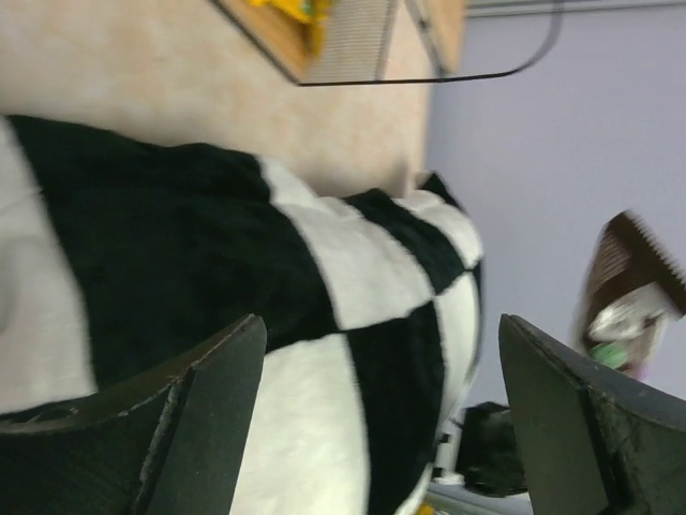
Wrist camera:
<question>From where this photo was taken, how far away is the spot at pixel (294, 473)? Give it in cm.</question>
<answer>Its depth is about 26.2 cm.</answer>
<question>Work out how far the spot at pixel (308, 59) is from the camera's viewpoint. Give it in cm.</question>
<answer>Around 46.9 cm.</answer>
<question>Can you tell how much farther the camera is from the spot at pixel (178, 92) than from the spot at pixel (247, 205)? Give it in cm.</question>
<answer>About 5.2 cm further away.</answer>
<question>how far the spot at pixel (651, 256) from the spot at pixel (58, 305)
Give it in cm.</question>
<answer>Estimated: 28.9 cm.</answer>
<question>I'd like to know the distance between the spot at pixel (308, 59) and the spot at pixel (247, 205). Give it in cm.</question>
<answer>About 23.9 cm, straight-line.</answer>
